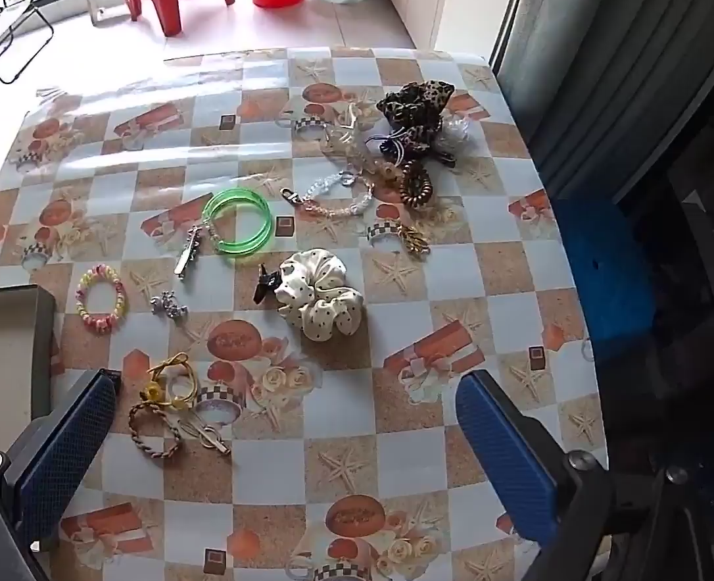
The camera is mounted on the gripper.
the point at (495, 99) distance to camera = 543 millimeters
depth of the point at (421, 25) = 1194 millimeters
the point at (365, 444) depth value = 356 millimeters
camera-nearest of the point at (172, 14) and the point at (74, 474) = The point at (74, 474)
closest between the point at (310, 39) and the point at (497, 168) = The point at (497, 168)
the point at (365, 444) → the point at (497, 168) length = 371 millimeters
